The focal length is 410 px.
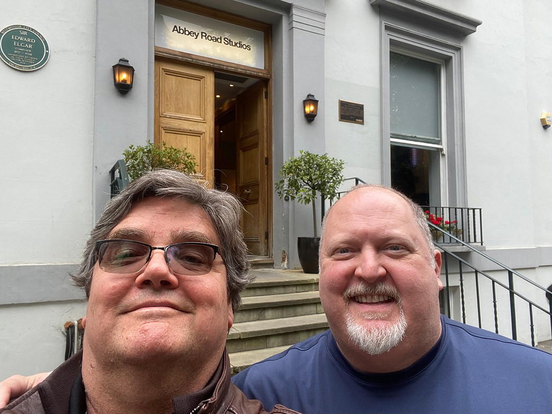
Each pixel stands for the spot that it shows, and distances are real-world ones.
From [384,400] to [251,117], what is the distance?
17.0 feet

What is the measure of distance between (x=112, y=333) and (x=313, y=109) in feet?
15.0

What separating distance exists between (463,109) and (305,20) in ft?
10.2

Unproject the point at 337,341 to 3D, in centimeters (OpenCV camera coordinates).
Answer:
(23, 49, 151)

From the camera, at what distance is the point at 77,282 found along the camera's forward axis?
1541 millimetres

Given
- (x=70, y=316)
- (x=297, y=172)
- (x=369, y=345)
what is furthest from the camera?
(x=297, y=172)

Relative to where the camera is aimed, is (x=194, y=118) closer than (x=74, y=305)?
No

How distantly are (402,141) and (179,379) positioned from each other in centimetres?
608

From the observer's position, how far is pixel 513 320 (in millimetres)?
3798

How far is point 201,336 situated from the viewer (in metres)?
1.20

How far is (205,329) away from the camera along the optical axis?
1.21 metres

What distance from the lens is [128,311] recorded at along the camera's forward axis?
1183mm

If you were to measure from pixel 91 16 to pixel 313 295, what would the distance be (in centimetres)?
375

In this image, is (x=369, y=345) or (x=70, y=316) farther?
(x=70, y=316)

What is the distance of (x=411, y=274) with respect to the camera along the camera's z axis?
4.72ft

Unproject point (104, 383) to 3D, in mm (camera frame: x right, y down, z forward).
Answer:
(-501, 515, 1202)

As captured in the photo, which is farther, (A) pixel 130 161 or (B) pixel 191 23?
(B) pixel 191 23

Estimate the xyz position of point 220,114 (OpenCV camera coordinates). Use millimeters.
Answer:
(-992, -1646, 7366)

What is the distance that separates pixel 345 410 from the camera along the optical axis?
55.7 inches

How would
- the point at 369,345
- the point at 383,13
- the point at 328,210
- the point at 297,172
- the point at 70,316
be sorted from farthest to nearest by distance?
the point at 383,13
the point at 297,172
the point at 70,316
the point at 328,210
the point at 369,345

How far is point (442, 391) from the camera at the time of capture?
4.54 ft

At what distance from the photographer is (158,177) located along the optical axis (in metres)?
1.40

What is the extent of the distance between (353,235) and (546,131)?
811 centimetres
